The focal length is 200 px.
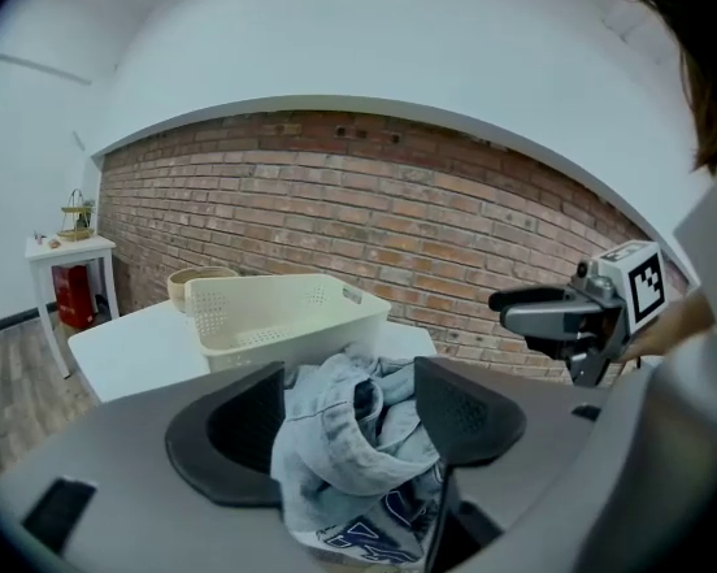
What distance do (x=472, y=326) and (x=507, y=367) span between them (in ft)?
0.942

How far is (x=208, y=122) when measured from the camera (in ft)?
1.961

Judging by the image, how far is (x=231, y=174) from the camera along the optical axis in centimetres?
65.4

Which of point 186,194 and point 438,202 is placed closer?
point 438,202

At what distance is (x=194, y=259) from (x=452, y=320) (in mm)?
1172

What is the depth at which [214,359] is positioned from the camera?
17.3 centimetres

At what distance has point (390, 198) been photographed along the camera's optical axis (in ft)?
2.003

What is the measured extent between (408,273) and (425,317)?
6.95 inches

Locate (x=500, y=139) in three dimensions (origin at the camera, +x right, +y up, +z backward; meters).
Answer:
(0.452, 0.451, -0.440)

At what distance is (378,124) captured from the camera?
1.796 feet

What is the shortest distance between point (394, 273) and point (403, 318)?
17.2 cm

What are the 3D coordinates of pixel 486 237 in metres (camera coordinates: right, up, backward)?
(0.444, 0.165, -0.597)

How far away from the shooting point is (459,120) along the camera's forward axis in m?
0.419

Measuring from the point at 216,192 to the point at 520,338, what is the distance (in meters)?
1.421

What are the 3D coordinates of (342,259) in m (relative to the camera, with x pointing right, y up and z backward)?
(-0.057, 0.096, -0.682)

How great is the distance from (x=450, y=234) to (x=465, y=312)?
0.288 metres

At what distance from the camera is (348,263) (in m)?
0.682

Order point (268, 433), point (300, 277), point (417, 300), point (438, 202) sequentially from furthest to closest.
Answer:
point (417, 300), point (438, 202), point (300, 277), point (268, 433)

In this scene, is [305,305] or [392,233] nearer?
[305,305]

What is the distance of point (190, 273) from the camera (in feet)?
1.640

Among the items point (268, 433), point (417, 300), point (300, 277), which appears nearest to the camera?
point (268, 433)

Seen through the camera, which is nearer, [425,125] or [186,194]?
[425,125]

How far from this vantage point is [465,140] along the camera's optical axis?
524 millimetres
